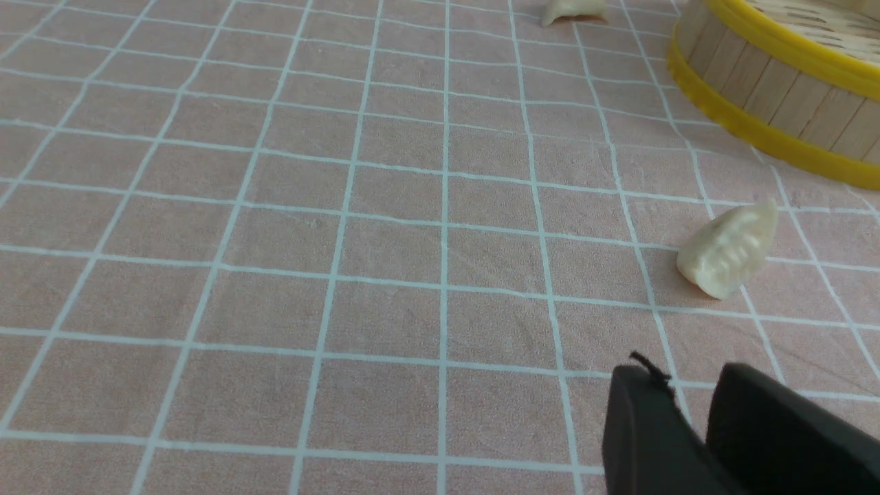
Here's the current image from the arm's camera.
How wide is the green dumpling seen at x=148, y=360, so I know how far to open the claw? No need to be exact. I can't see the green dumpling here.
